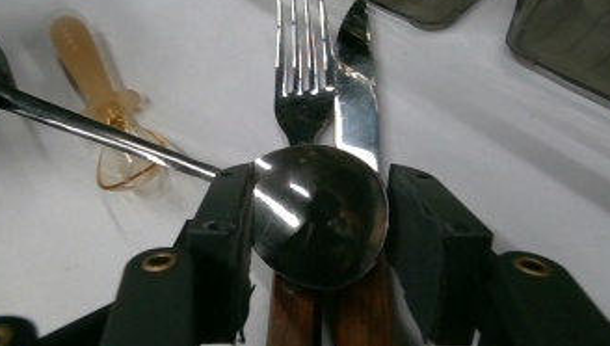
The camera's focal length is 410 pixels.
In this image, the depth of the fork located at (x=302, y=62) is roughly 16.1 centimeters.
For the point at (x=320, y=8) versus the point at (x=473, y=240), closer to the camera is the point at (x=473, y=240).
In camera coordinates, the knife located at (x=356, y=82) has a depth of 14.5 centimeters.
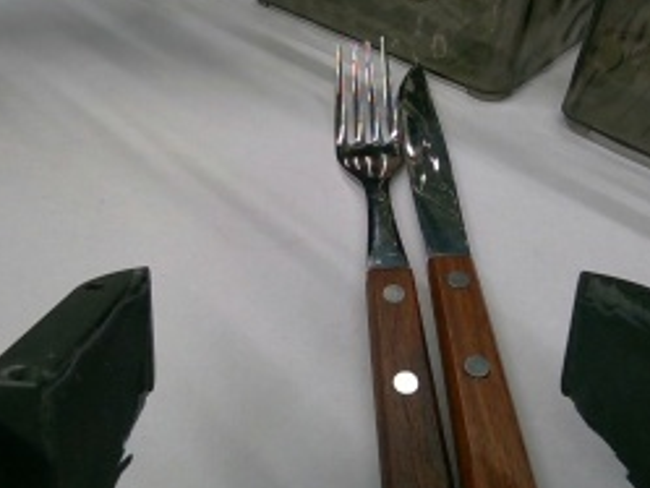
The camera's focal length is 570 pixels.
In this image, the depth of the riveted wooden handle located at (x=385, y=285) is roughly 15.4 centimeters.
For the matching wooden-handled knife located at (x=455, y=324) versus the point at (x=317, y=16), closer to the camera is the matching wooden-handled knife located at (x=455, y=324).
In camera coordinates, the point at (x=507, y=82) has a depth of 21.9 centimeters.
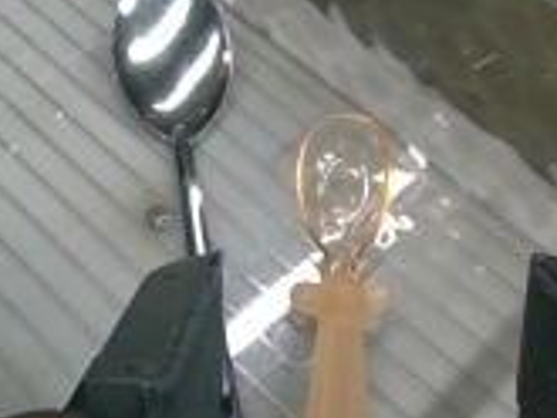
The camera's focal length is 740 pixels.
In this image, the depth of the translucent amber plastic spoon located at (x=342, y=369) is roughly 18.1 centimeters.
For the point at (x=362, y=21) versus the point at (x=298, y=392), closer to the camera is the point at (x=298, y=392).
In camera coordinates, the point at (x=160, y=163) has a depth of 22.4 centimeters.
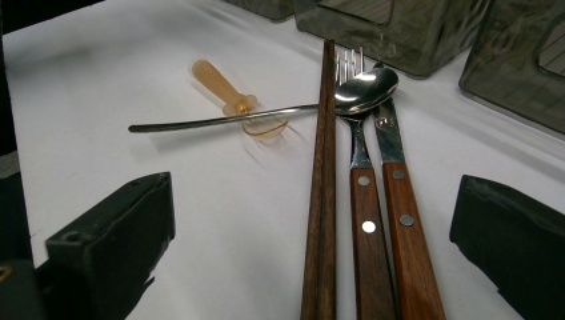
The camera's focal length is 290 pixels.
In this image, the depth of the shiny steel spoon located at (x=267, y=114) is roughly 20.1 centimeters.
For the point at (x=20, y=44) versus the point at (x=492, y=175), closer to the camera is the point at (x=492, y=175).
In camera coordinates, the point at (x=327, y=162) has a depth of 16.6 centimeters.
